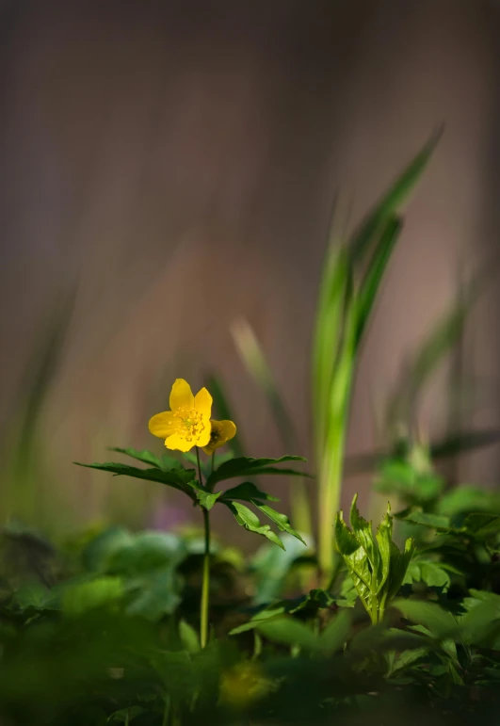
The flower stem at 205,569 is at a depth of 36.0 cm.
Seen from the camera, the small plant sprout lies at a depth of 34.6 cm.
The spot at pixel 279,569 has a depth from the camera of 48.8 cm.
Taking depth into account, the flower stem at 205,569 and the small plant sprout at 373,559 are 6.9 cm apart.
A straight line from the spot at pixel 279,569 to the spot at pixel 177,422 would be 16.5 cm long.
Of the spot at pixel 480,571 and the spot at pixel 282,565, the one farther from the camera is the spot at pixel 282,565.
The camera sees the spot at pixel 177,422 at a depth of 35.8 cm.
